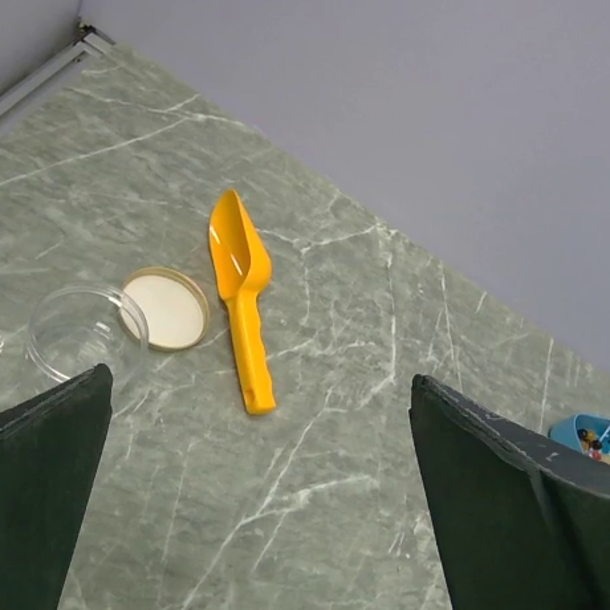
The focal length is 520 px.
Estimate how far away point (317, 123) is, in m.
0.68
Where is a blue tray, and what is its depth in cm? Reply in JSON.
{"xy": [564, 431], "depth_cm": 69.8}
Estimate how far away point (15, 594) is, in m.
0.10
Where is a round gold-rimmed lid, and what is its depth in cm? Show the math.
Position in the image: (171, 301)
Edge pixels: (150, 267), (190, 346)
Apparent size = √((190 − 150)² + (346 − 267)²) = 89 px
Real size ≈ 8.7 cm
Distance from the camera = focal length × real size / apparent size = 520 × 8.7 / 89 = 50.8 cm
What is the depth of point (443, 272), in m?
0.77
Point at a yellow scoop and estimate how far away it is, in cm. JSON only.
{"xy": [239, 255], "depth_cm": 51.5}
